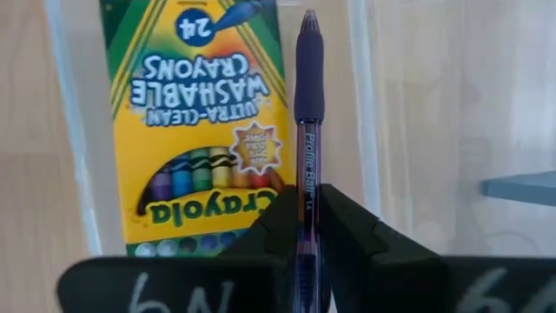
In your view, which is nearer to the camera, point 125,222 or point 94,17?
point 125,222

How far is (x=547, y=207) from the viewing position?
0.763 feet

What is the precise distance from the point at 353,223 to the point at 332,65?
0.118 metres

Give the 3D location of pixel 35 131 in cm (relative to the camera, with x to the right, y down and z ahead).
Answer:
(-11.4, -1.0, 13.0)

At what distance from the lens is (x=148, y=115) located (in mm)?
108

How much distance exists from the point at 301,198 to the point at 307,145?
0.76 inches

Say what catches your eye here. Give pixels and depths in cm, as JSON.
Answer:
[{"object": "dark purple pen", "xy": [306, 114], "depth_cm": 10.4}]

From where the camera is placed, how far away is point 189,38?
0.371ft

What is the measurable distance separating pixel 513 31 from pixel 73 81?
11.49 inches

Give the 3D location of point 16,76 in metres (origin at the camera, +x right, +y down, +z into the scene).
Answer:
(-0.120, -0.035, 0.127)

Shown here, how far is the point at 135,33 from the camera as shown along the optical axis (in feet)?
0.357

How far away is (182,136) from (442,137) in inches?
6.95

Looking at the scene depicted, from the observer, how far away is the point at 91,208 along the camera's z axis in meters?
0.139

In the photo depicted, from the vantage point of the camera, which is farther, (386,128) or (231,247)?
(386,128)

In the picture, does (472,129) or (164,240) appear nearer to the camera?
(164,240)

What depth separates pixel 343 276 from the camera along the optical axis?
0.073 metres

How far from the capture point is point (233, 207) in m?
0.115

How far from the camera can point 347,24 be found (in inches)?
6.71
